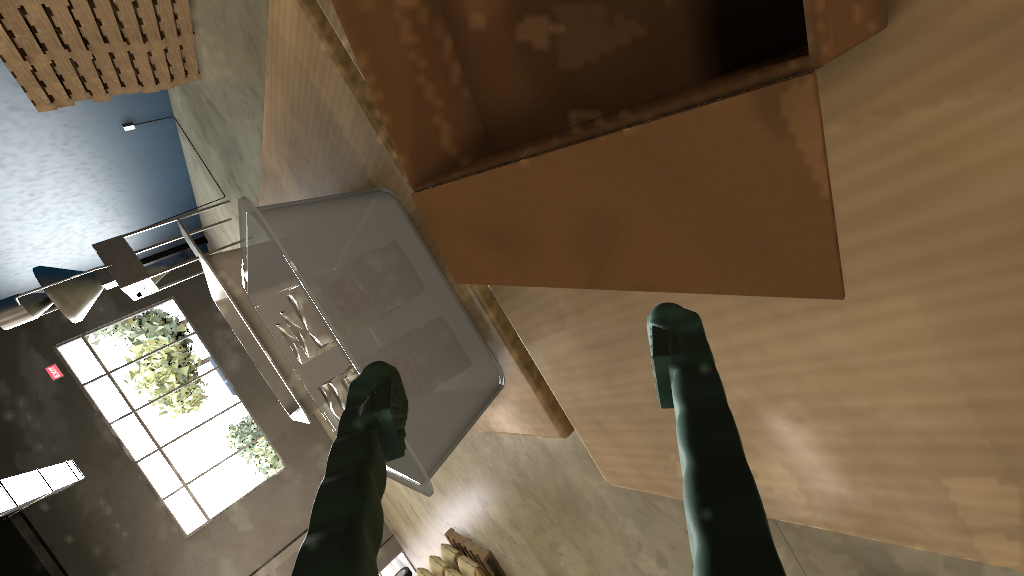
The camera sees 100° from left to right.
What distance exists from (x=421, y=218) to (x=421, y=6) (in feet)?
0.884

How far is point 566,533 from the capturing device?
10.410 ft

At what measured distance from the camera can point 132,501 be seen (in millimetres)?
9599

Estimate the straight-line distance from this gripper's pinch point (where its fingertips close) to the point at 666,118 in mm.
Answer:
120

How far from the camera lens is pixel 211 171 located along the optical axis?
20.268 ft

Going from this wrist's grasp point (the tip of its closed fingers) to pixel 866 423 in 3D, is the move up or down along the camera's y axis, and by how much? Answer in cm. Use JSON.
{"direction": "down", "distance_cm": 6.3}

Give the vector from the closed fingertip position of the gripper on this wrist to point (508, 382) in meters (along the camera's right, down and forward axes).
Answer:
(-0.010, 0.111, 0.465)

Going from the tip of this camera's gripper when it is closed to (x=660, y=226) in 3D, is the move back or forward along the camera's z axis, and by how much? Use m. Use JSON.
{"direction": "forward", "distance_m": 0.044}

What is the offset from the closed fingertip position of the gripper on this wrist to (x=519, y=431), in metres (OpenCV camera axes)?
(0.007, 0.202, 0.519)

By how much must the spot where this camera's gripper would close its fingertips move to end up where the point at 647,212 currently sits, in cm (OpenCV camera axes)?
(6.3, -6.7, 4.5)

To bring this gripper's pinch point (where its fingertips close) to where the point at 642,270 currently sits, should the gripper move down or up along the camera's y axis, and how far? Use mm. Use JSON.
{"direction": "up", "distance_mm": 38}

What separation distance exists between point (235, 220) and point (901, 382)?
7.900 meters

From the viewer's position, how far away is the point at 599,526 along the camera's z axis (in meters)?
2.735

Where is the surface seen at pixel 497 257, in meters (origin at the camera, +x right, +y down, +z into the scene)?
(-0.011, -0.023, 0.330)

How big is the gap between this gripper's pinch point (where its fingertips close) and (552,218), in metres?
0.120

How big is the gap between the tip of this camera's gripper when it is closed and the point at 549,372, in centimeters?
38.3

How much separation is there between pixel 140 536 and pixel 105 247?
796.3 centimetres

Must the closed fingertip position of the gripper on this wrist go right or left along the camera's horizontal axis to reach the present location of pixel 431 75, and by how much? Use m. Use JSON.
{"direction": "left", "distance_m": 0.075}

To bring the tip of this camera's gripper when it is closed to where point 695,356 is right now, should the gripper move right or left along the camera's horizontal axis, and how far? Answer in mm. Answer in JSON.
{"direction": "right", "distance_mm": 49}

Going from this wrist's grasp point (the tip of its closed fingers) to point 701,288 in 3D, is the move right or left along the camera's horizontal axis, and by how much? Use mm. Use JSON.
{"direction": "right", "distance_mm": 91}
